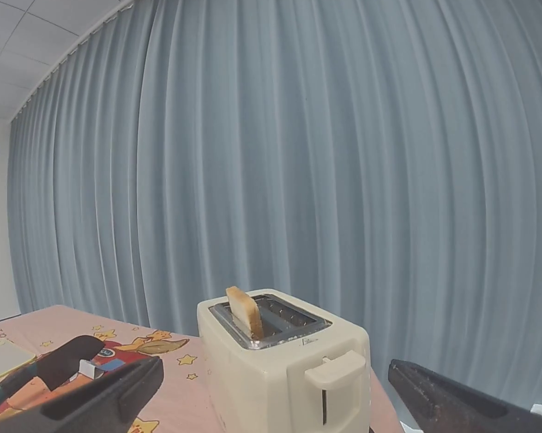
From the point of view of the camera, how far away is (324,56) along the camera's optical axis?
0.900 metres

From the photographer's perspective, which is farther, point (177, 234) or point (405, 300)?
point (177, 234)

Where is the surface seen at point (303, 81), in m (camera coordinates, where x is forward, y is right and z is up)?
(0.998, 0.138, 0.604)

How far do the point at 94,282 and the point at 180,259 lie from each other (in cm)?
90.1

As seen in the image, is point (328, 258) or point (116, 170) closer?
point (328, 258)

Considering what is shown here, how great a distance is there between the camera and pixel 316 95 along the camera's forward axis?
3.111 ft

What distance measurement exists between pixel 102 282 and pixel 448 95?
2195 mm

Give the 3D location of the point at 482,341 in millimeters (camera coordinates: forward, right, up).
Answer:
(678, 859, -483)

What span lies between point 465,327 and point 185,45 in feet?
6.437

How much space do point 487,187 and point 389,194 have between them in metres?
0.390

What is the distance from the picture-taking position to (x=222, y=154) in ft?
3.573

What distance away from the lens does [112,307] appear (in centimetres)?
137.7

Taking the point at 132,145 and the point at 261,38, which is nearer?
the point at 261,38

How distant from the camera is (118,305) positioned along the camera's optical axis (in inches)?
53.22

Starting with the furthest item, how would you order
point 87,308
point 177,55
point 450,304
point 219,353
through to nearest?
point 87,308 → point 177,55 → point 450,304 → point 219,353

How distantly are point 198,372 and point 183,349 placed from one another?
0.111 m

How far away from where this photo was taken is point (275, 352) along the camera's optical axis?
0.176 meters

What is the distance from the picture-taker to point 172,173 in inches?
46.11

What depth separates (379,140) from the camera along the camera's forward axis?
86.6cm

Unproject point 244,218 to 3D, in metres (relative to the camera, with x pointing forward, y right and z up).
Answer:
(1.010, -0.112, -0.009)

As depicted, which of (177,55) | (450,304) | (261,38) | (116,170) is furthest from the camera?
(116,170)

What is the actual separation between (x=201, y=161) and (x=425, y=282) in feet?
3.561

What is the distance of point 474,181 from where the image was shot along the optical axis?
0.738 m
